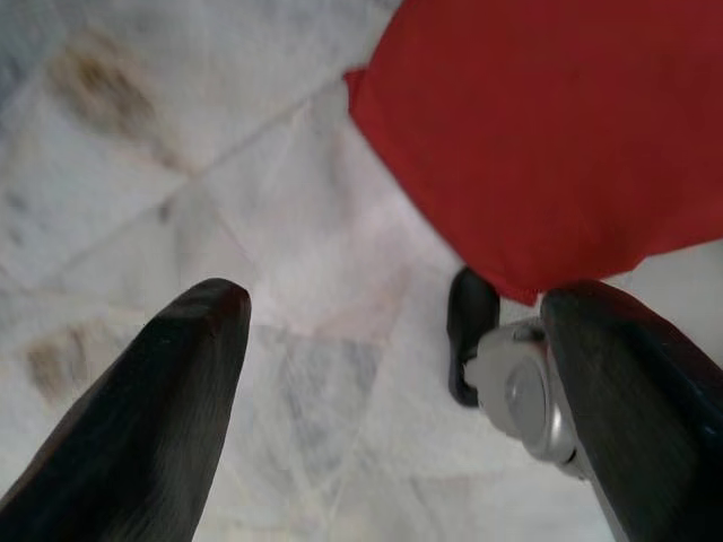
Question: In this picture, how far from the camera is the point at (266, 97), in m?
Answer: 0.621 m.

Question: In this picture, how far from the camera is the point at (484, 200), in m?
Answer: 0.516 m.

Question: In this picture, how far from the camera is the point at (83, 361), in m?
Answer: 0.672 m.

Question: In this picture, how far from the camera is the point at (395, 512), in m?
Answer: 0.661 m.

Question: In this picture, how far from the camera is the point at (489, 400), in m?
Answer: 0.347 m.

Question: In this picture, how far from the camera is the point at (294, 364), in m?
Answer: 0.655 m.

